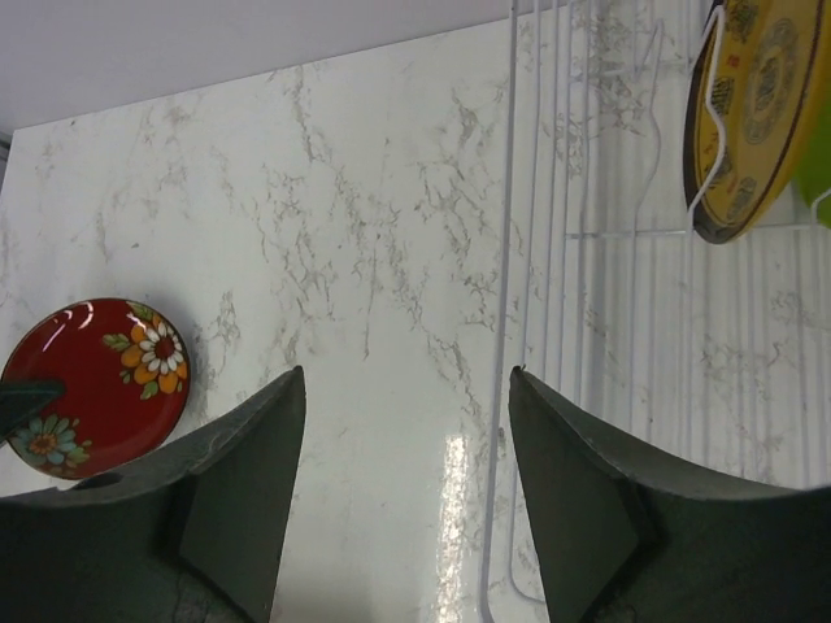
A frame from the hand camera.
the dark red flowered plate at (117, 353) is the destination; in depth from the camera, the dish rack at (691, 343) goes farther
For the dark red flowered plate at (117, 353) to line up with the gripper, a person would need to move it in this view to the right.
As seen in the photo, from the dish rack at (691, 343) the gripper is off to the left.
